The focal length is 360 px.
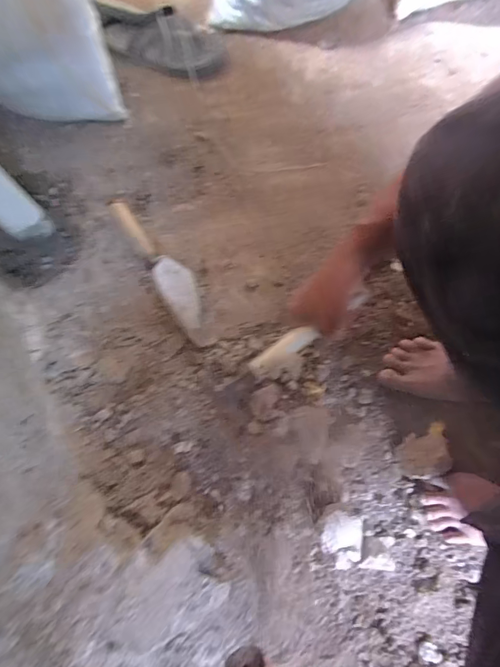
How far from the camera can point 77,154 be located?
0.684 m

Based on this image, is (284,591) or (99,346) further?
(99,346)

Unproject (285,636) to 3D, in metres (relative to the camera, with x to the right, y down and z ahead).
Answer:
(0.045, 0.388, 0.461)

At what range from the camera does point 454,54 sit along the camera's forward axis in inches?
29.30

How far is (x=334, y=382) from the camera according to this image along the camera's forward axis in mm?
589

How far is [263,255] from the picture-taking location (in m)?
0.631

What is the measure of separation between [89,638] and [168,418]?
10.37 inches

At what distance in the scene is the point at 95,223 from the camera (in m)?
0.656

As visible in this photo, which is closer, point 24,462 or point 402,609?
point 24,462

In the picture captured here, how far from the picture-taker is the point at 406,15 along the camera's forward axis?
0.754 metres

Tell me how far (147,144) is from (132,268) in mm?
266

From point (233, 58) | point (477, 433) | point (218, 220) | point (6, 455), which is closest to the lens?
point (6, 455)

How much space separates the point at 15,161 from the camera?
2.138ft

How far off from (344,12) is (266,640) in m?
1.095

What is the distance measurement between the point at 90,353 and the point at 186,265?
21.3 centimetres

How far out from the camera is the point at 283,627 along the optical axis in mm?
464

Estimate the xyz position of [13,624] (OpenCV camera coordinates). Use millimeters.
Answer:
(-197, 241, 299)

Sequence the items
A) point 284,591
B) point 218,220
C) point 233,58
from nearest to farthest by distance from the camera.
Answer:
1. point 284,591
2. point 218,220
3. point 233,58

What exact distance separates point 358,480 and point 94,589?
1.228ft

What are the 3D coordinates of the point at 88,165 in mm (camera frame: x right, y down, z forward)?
(-305, -317, 681)

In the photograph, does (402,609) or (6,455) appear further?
(402,609)

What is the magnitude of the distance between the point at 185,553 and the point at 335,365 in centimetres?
34.6

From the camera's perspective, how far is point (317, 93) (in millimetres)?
726
